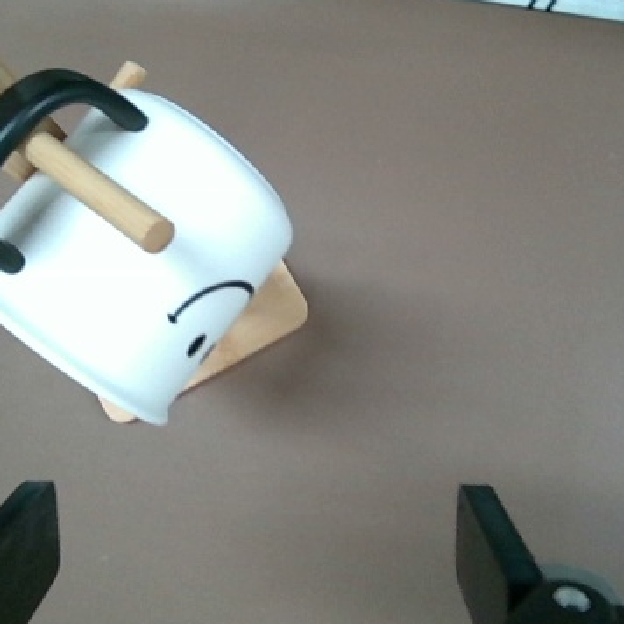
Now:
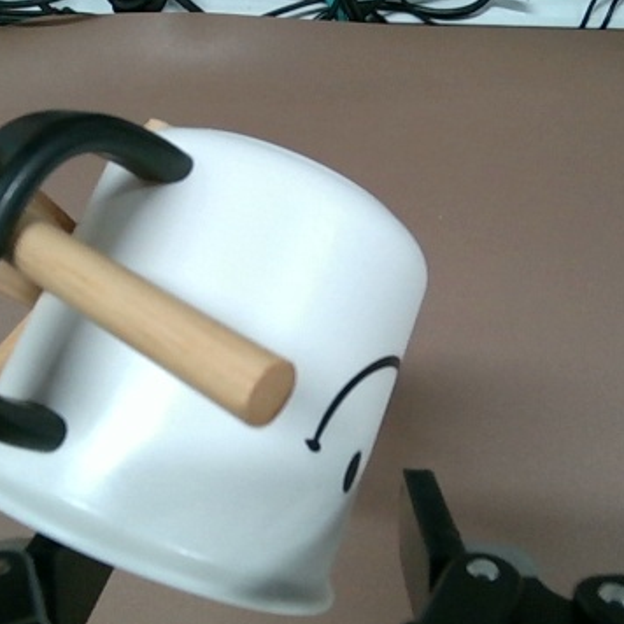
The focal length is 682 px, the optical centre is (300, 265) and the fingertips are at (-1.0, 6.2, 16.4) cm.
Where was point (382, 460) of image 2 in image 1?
[282, 366]
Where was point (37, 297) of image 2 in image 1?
[30, 175]
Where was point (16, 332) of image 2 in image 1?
[9, 196]
